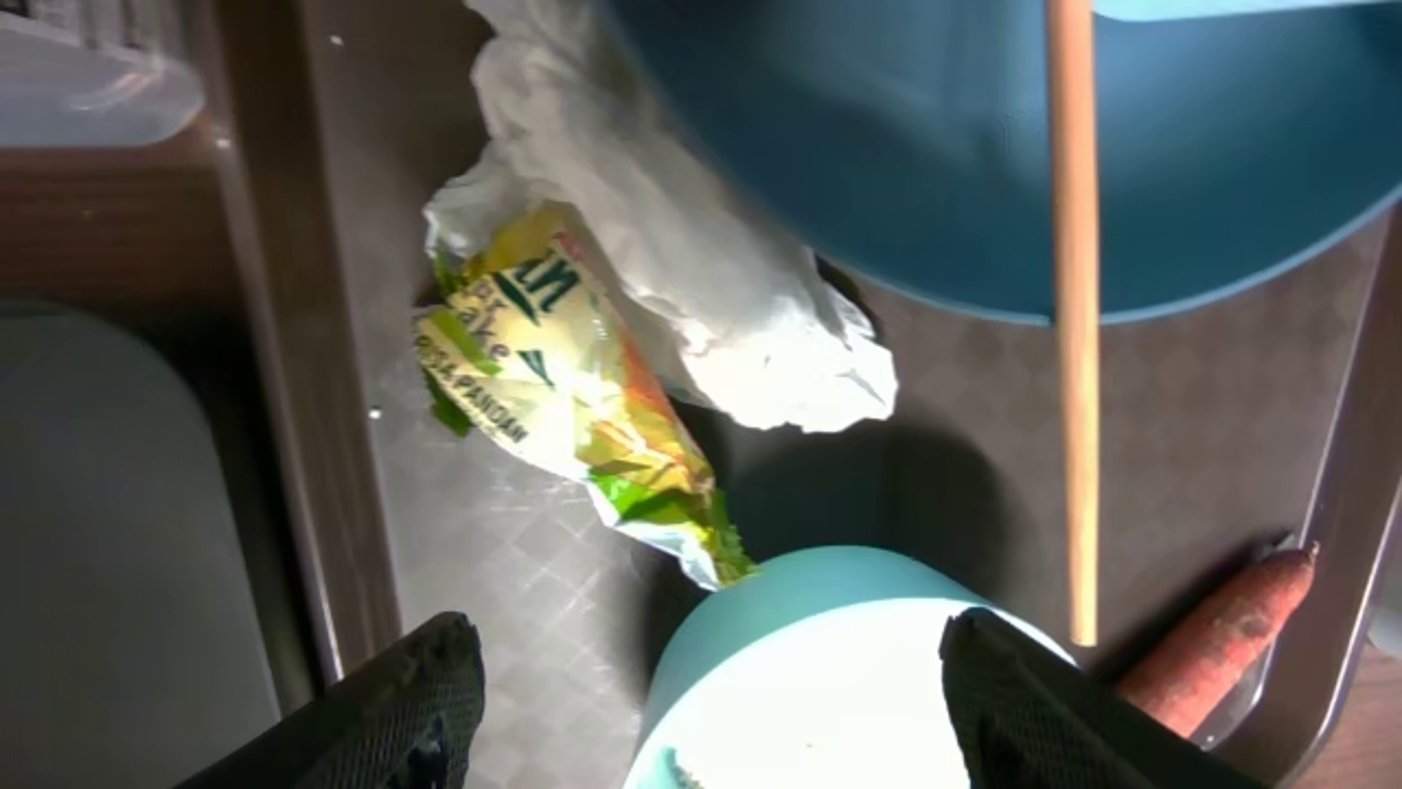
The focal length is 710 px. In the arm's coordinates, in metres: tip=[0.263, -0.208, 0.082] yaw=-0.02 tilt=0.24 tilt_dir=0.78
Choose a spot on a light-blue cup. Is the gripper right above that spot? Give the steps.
Light-blue cup: at (824, 588)
Going straight down, the gripper lands at: (665, 521)
Error right in the picture ≈ 0.038 m
Error up in the picture ≈ -0.026 m
Picture right, in the arm's axes = (cos(yaw), sin(yaw)) = (cos(-0.02), sin(-0.02)) = (1.000, -0.020)
Picture up, in the arm's axes = (-sin(yaw), cos(yaw)) = (0.020, 1.000)
Move = error right × picture right + error up × picture up = 0.038 × (1.000, -0.020) + (-0.026) × (0.020, 1.000) = (0.037, -0.027) m
Target = tip + move = (0.263, -0.208) + (0.037, -0.027) = (0.300, -0.235) m
Length of the move = √(0.037² + (-0.027)²) = 0.046 m
Lined up (within 0.02 m)? 0.046 ≥ 0.02, so no
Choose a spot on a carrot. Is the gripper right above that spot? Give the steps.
Carrot: at (1175, 687)
Going straight down, the gripper lands at: (665, 521)
Error right in the picture ≈ 0.156 m
Error up in the picture ≈ -0.081 m
Picture right, in the arm's axes = (cos(yaw), sin(yaw)) = (cos(-0.02), sin(-0.02)) = (1.000, -0.020)
Picture up, in the arm's axes = (-sin(yaw), cos(yaw)) = (0.020, 1.000)
Move = error right × picture right + error up × picture up = 0.156 × (1.000, -0.020) + (-0.081) × (0.020, 1.000) = (0.154, -0.084) m
Target = tip + move = (0.263, -0.208) + (0.154, -0.084) = (0.417, -0.292) m
Length of the move = √(0.154² + (-0.084)²) = 0.175 m
Lined up (within 0.02 m)? 0.175 ≥ 0.02, so no
